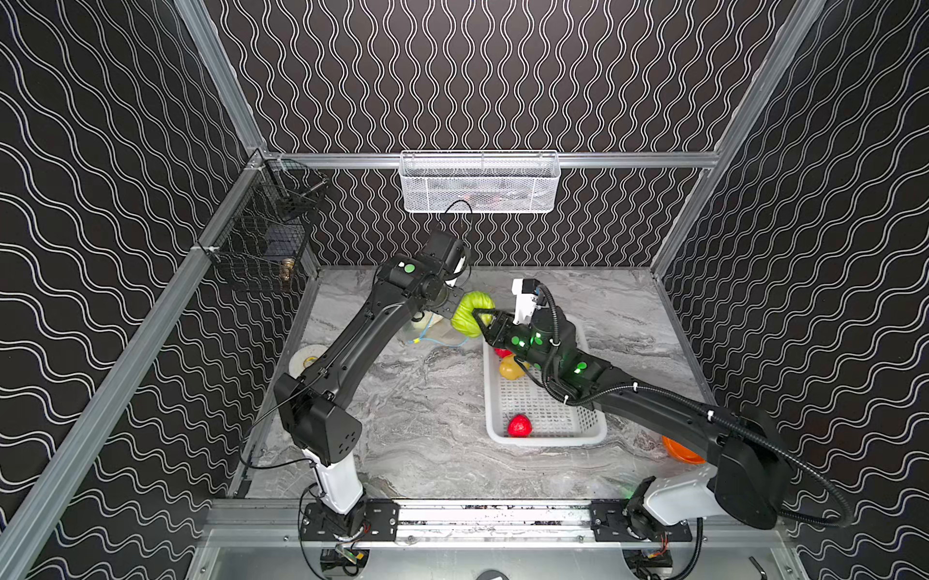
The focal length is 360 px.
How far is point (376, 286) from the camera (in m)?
0.528
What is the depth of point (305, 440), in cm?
48.8
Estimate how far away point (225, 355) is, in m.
0.819
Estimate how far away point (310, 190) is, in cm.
93.0
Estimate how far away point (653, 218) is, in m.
1.111
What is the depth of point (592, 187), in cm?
104.2
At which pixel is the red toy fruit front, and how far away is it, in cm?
(519, 426), 82.9 cm
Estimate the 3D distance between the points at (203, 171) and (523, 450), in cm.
93.3
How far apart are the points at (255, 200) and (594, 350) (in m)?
1.010
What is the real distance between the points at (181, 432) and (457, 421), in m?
0.568
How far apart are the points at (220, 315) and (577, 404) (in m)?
0.768
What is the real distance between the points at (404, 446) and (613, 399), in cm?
52.9
